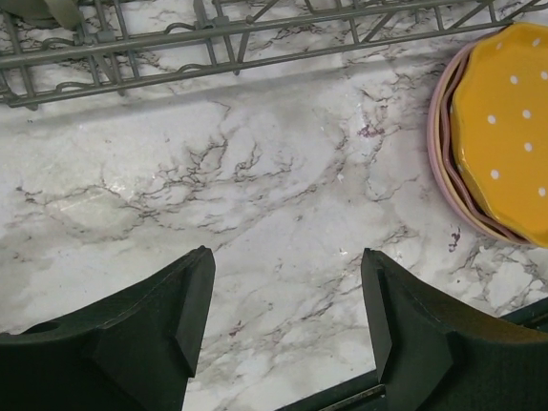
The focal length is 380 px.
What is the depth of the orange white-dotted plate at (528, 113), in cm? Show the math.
Physical span ≈ 18.6 cm
Opposite edges: (528, 24), (528, 238)
Span in pixels = 238 - 24 = 214 px
Depth = focal length * physical span / span in pixels = 380 * 18.6 / 214 = 33.0 cm
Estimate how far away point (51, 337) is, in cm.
6.2
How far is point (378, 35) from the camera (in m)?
0.34
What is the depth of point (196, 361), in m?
0.13
